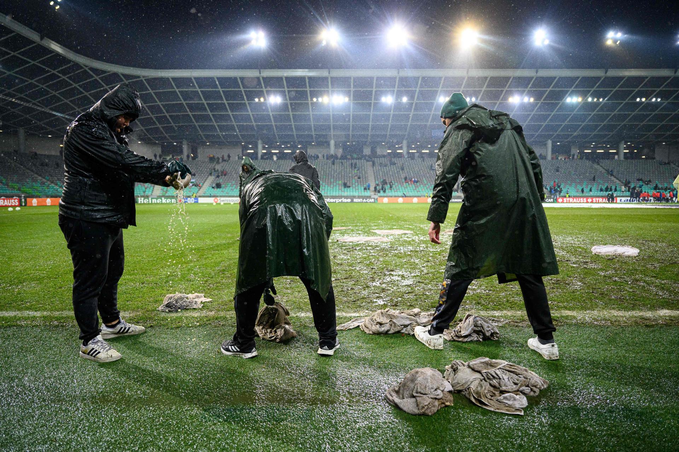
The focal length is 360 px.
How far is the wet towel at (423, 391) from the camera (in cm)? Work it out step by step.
Edge pixels: (386, 391), (453, 391)
True size ≈ 38.5 cm
Size in the image = 453 - 386 = 67 px
Depth = focal length * true size / size in the image = 360 * 38.5 / 67 = 206.9 cm
